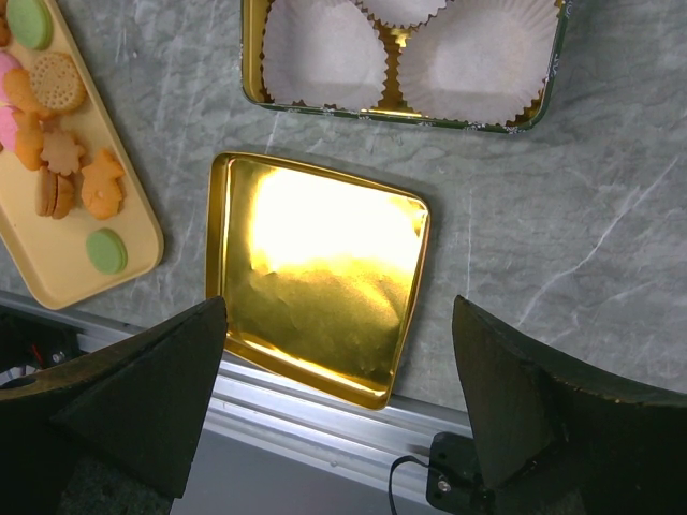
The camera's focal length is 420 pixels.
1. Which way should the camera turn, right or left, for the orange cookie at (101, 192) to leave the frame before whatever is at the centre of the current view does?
right
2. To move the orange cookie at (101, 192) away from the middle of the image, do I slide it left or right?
left
